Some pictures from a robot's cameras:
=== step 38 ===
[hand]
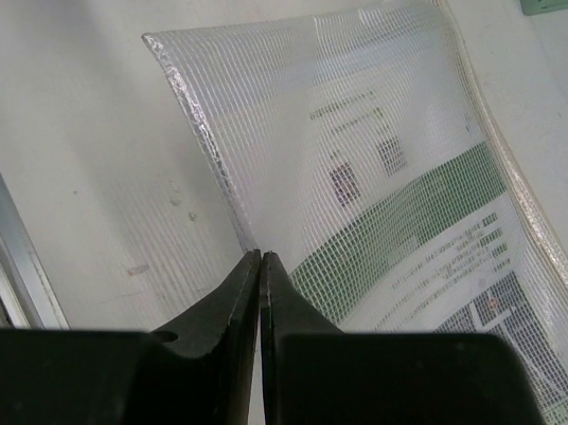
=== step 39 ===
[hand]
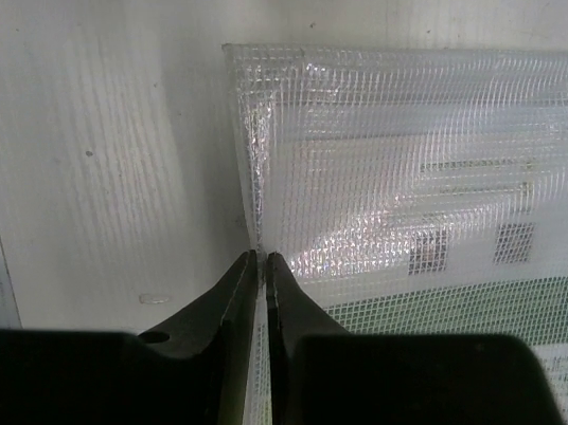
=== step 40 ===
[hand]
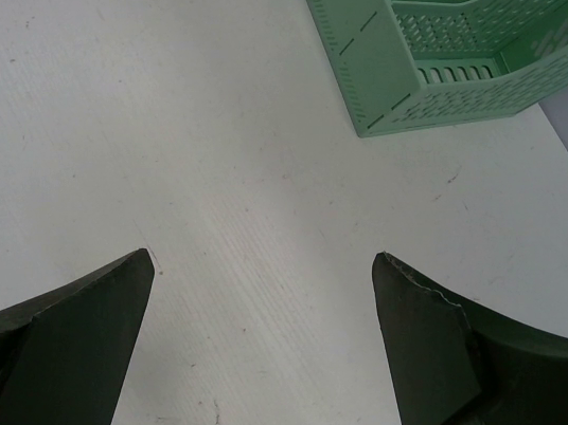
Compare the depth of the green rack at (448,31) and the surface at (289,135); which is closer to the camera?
surface at (289,135)
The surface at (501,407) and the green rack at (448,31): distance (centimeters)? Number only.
54.3
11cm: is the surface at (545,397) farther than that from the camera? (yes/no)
no
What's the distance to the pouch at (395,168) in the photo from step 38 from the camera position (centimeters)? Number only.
25.6
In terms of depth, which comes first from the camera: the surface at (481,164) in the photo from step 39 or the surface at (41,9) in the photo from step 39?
surface at (41,9) in the photo from step 39
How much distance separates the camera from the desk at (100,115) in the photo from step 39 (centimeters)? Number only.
16.1
